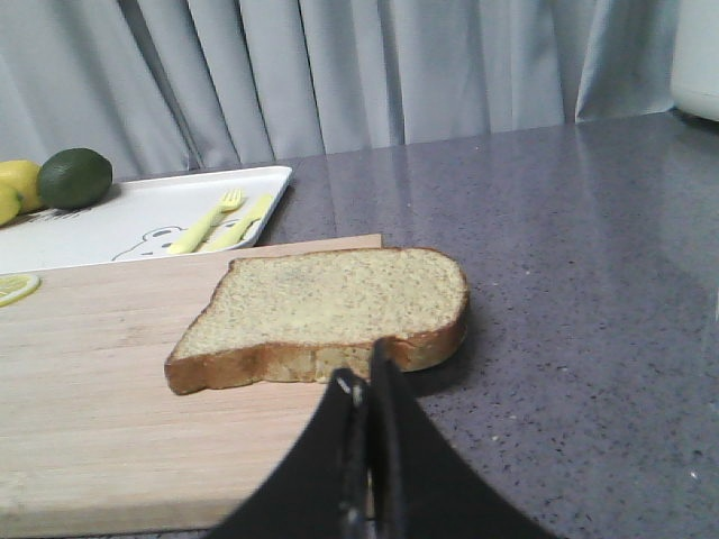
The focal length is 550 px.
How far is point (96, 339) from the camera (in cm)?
32.0
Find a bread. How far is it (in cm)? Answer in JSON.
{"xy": [285, 319], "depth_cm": 27.4}
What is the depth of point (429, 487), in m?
0.070
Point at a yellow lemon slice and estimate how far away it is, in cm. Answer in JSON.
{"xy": [18, 285], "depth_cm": 40.3}
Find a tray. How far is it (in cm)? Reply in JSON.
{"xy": [143, 213], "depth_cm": 59.7}
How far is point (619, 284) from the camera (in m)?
0.331
